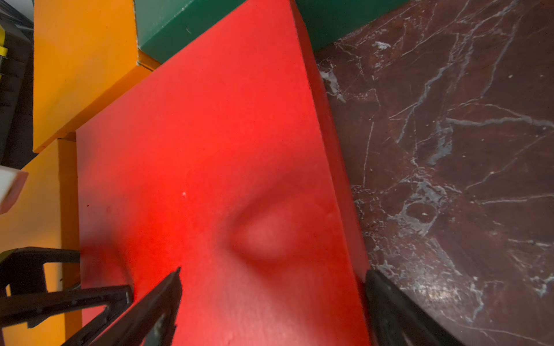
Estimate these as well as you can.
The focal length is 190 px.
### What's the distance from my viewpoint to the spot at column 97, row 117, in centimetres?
19.0 centimetres.

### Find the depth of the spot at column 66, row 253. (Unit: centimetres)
19.2 centimetres.

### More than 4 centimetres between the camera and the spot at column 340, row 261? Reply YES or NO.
YES.

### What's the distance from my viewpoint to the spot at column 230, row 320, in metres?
0.110 metres.

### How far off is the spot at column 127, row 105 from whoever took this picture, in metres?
0.168 metres.

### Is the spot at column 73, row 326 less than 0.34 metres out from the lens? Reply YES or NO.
YES.

